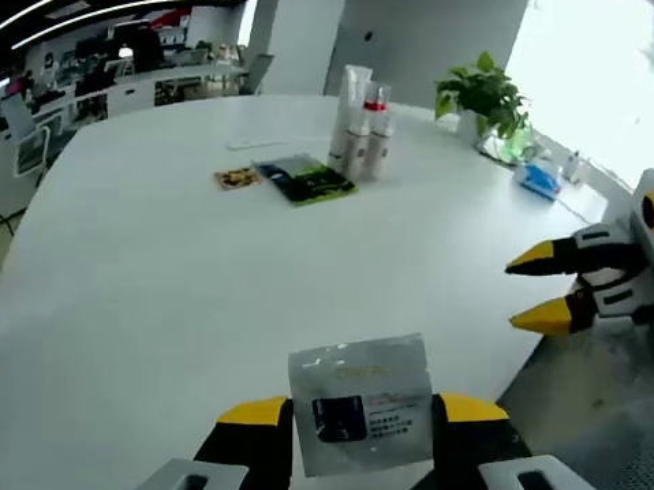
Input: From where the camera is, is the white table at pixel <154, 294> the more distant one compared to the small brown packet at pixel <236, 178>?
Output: no
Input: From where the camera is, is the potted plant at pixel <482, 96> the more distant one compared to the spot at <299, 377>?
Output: yes
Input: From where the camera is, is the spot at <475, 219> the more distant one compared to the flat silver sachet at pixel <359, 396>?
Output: yes
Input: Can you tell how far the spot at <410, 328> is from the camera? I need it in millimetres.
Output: Approximately 246 millimetres.
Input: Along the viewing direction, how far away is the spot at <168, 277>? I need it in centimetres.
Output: 25.3 centimetres from the camera.
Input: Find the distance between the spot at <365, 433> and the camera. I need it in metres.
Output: 0.106 metres.
